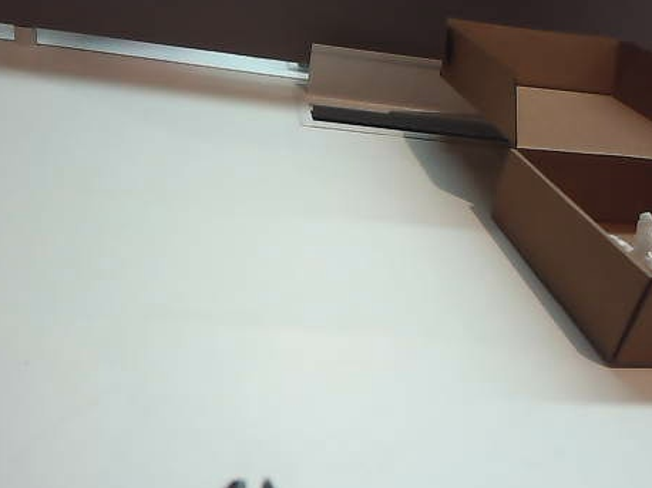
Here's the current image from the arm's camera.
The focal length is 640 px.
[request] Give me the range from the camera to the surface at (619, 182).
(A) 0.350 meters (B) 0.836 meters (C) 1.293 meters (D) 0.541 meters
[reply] (D) 0.541 meters
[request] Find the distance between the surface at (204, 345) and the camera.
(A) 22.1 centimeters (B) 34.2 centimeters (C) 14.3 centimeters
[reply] (B) 34.2 centimeters
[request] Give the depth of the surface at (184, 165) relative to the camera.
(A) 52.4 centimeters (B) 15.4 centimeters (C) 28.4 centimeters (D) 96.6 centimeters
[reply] (A) 52.4 centimeters
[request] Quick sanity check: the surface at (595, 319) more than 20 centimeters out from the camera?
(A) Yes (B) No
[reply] (A) Yes
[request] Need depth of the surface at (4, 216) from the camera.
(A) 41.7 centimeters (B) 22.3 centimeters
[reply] (A) 41.7 centimeters
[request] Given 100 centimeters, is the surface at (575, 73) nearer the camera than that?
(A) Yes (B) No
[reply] (A) Yes
